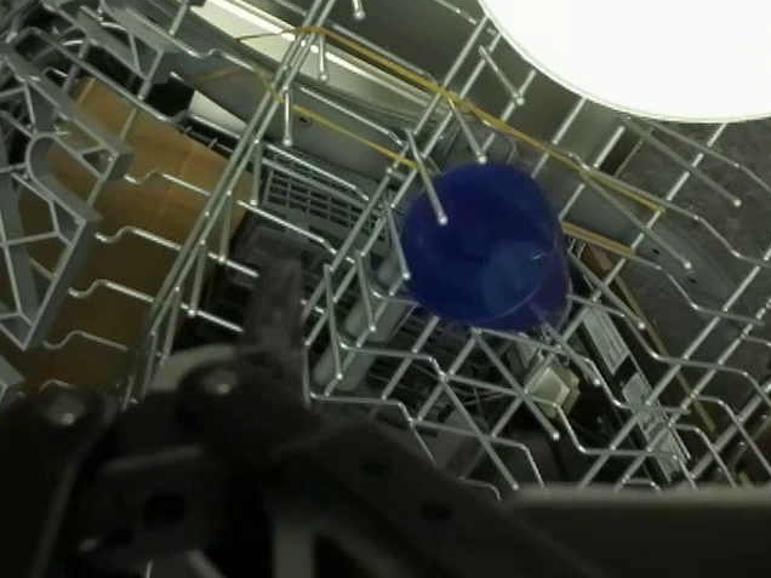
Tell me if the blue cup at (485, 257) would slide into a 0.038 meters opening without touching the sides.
No
